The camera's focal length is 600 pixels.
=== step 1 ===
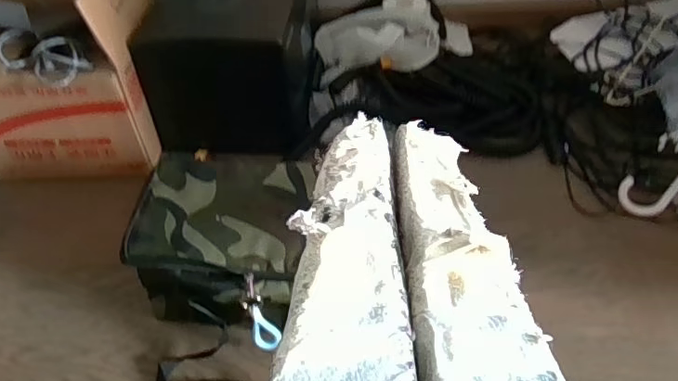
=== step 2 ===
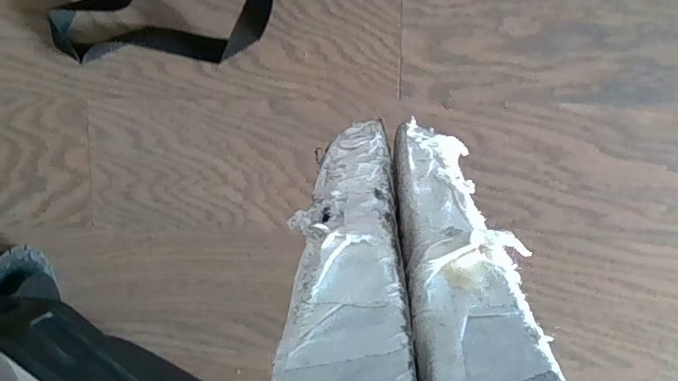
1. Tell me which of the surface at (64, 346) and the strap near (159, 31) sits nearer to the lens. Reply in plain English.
Measured from the camera, the closer of the surface at (64, 346) and the strap near (159, 31) is the surface at (64, 346).
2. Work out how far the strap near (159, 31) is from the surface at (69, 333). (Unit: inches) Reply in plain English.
The estimated distance from the surface at (69, 333) to the strap near (159, 31) is 11.7 inches.
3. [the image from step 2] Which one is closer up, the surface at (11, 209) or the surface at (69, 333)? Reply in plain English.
Between the surface at (11, 209) and the surface at (69, 333), the one more in the foreground is the surface at (69, 333).
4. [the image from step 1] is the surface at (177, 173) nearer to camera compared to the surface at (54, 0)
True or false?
true
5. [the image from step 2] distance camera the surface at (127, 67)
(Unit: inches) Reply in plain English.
The range from the camera to the surface at (127, 67) is 22.7 inches.
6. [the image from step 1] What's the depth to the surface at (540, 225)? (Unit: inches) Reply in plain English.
The estimated depth of the surface at (540, 225) from the camera is 38.4 inches.
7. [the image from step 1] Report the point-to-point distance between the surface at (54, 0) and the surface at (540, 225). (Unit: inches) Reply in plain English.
The vector from the surface at (54, 0) to the surface at (540, 225) has a length of 37.5 inches.
